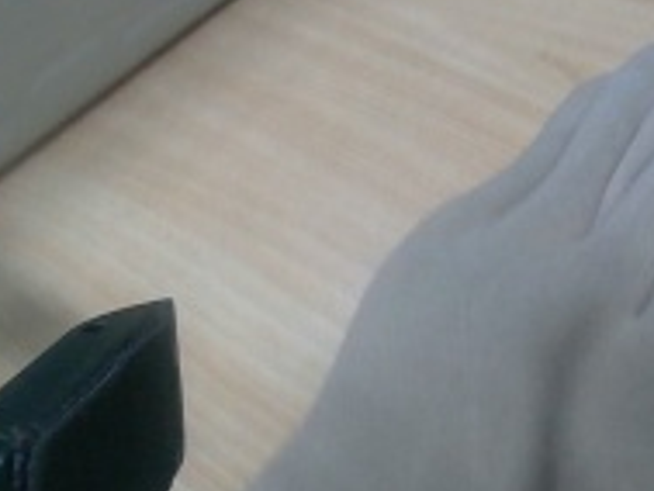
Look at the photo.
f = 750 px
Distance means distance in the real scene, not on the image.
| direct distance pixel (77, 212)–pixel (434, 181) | 11.7 centimetres |
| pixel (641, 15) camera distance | 24.6 centimetres |
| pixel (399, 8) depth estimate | 28.3 centimetres |
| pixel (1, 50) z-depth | 25.7 centimetres |
